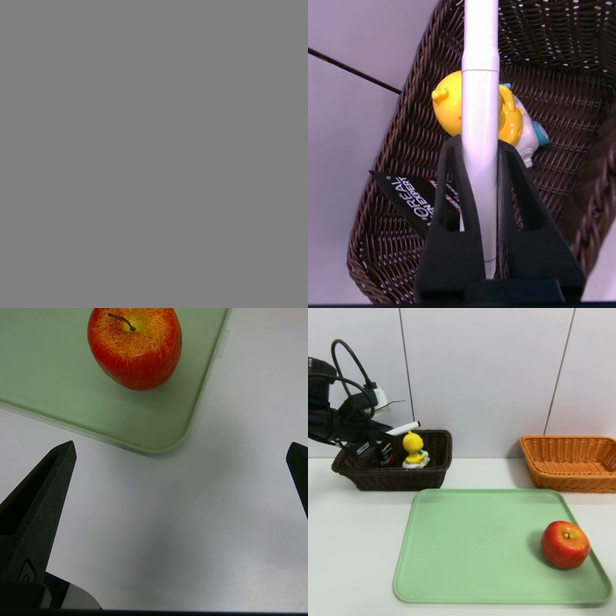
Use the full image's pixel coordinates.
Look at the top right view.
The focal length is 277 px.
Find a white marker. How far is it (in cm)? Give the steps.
Position in the image: (479, 107)
Endpoints: (461, 139), (497, 139)
Span in pixels = 497 − 461 = 36 px
Real span ≈ 1.9 cm
Distance = focal length × real span / span in pixels = 277 × 1.9 / 36 = 14.6 cm
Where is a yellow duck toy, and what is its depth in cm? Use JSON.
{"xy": [447, 102], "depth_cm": 19.7}
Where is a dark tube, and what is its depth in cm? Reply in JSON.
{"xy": [409, 199], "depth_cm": 19.9}
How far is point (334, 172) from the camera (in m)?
0.259
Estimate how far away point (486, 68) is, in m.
0.141
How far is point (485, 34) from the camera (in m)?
0.141
